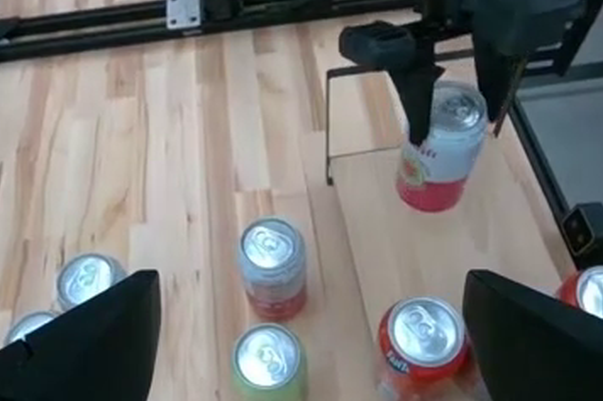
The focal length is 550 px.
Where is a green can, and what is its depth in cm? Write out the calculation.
Pixel: (270, 356)
Edges: (235, 376), (306, 372)
Size in the image = sqrt((306 - 235)**2 + (376 - 372)**2) = 71 px
Real size ~ 5.8 cm
Distance = focal length * real size / size in the image = 550 * 5.8 / 71 = 44.9 cm
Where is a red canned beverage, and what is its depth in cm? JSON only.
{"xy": [420, 327], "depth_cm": 40.1}
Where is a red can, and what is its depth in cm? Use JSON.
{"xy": [602, 290], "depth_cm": 40.6}
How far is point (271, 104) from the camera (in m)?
0.775
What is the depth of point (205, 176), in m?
0.709
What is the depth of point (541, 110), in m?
1.777
